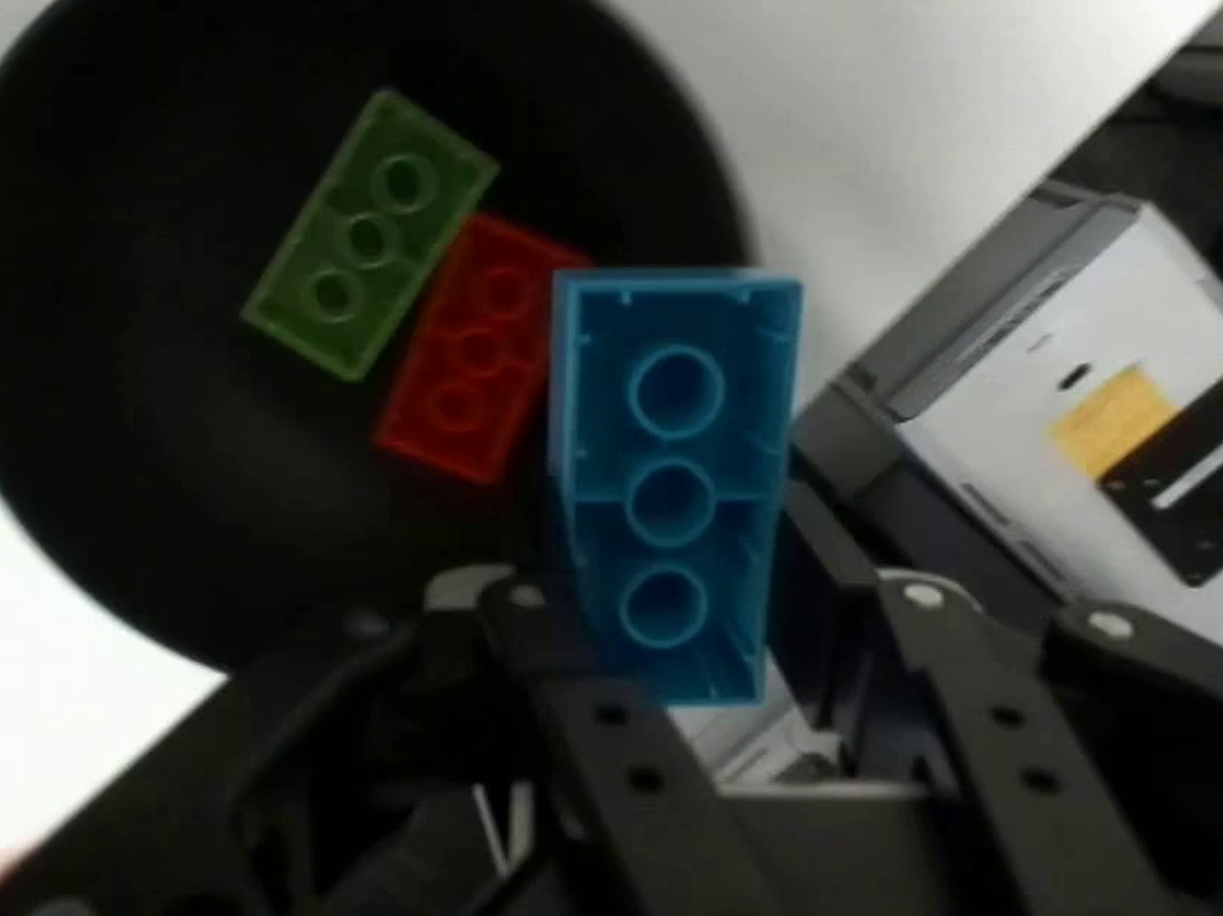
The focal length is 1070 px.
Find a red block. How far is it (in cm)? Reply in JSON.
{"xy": [480, 350], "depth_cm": 25.4}
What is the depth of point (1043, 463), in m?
0.814
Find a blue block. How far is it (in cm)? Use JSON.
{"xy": [670, 449], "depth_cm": 15.6}
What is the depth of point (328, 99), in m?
0.260
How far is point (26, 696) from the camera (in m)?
0.331
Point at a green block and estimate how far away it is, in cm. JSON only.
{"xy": [371, 237], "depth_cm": 25.6}
